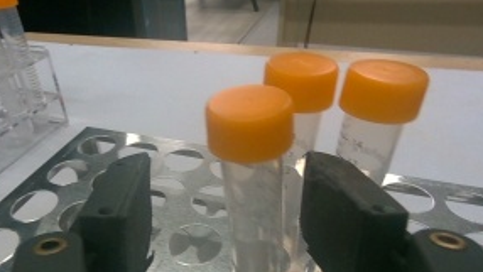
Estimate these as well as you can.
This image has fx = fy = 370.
Q1. How much jaw opening does the orange cap at (249,110) require? No need to be exact.
A1. Around 0.02 m.

